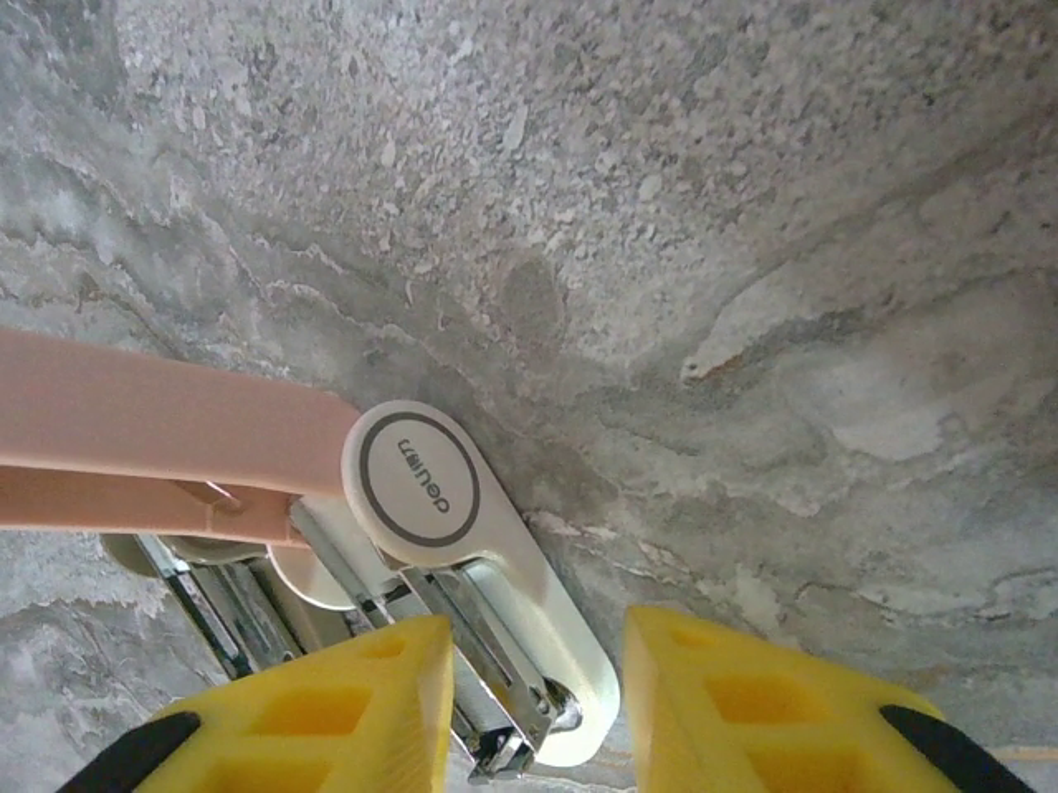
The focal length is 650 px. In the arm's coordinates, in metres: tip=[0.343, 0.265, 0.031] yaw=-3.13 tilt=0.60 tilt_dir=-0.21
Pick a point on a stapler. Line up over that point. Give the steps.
Stapler: pixel (443, 498)
Where the gripper would land: (571, 607)
Offset right in the image ≈ -0.016 m
Offset up in the image ≈ 0.019 m
Image right, in the arm's axes = (cos(yaw), sin(yaw)) = (cos(-3.13), sin(-3.13)) = (-1.000, -0.012)
Image up, in the arm's axes = (-sin(yaw), cos(yaw)) = (0.012, -1.000)
Move = offset right × image right + offset up × image up = -0.016 × (-1.000, -0.012) + 0.019 × (0.012, -1.000) = (0.016, -0.019) m
Target = tip + move = (0.343, 0.265) + (0.016, -0.019) = (0.359, 0.246) m
Distance to move = √(0.016² + (-0.019)²) = 0.025 m
Lined up to begin with (within 0.02 m)? 0.025 ≥ 0.02, so no
